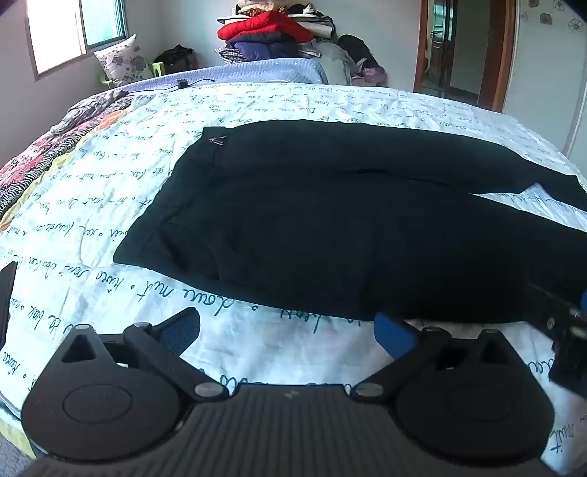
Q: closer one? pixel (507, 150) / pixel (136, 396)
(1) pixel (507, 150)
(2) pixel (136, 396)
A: (2) pixel (136, 396)
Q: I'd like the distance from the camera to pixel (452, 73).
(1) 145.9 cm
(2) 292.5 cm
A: (2) 292.5 cm
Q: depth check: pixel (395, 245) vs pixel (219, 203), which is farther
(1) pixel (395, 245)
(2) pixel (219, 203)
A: (2) pixel (219, 203)
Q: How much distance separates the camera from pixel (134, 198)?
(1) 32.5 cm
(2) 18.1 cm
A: (1) 32.5 cm
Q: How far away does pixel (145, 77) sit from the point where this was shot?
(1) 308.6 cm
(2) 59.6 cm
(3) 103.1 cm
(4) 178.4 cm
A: (4) 178.4 cm
